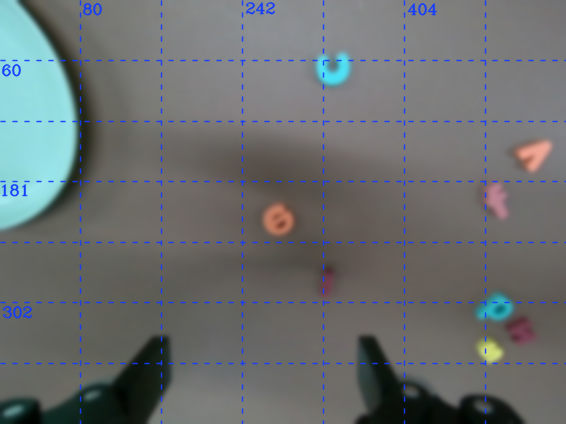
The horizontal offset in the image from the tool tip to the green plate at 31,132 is 18.8 cm to the left.
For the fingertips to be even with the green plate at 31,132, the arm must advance 11.1 cm.
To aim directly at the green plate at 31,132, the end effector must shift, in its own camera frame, up.
